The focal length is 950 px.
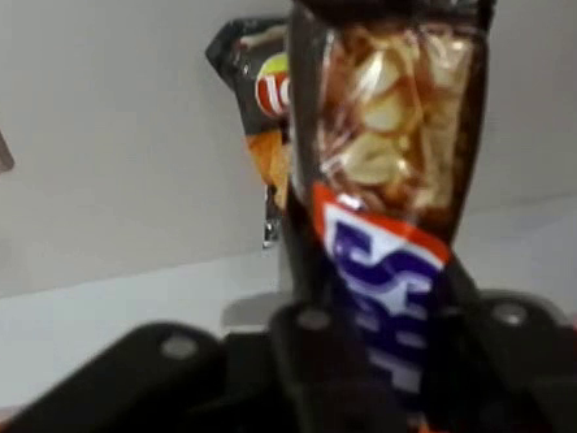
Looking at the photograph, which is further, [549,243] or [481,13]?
[549,243]

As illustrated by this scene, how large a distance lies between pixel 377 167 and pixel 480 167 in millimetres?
547

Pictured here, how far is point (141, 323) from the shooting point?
689 millimetres

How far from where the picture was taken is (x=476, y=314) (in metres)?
0.134

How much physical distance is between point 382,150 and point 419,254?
0.017 m

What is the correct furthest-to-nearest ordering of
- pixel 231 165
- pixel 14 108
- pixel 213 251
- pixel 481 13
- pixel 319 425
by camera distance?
1. pixel 213 251
2. pixel 231 165
3. pixel 14 108
4. pixel 481 13
5. pixel 319 425

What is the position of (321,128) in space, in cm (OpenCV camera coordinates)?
(0.5, -1.3, 14.5)

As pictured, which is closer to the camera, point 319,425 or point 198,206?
point 319,425

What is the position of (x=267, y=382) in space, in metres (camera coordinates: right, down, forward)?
(-0.003, 0.021, 0.124)

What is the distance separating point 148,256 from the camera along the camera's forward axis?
70.8 centimetres

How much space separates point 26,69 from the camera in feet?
1.905

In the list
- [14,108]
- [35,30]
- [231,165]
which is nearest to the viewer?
[35,30]

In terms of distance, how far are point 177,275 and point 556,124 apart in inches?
11.32

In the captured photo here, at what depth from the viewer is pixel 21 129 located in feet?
2.010

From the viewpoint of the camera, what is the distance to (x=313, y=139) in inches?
5.76

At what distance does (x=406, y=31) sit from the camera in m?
0.142

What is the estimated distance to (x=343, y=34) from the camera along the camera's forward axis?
5.60 inches

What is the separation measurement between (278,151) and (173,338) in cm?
46.5

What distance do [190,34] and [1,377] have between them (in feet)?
0.940

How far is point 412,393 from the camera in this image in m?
0.147

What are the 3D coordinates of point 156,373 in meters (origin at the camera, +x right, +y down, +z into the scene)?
(-0.016, 0.019, 0.115)
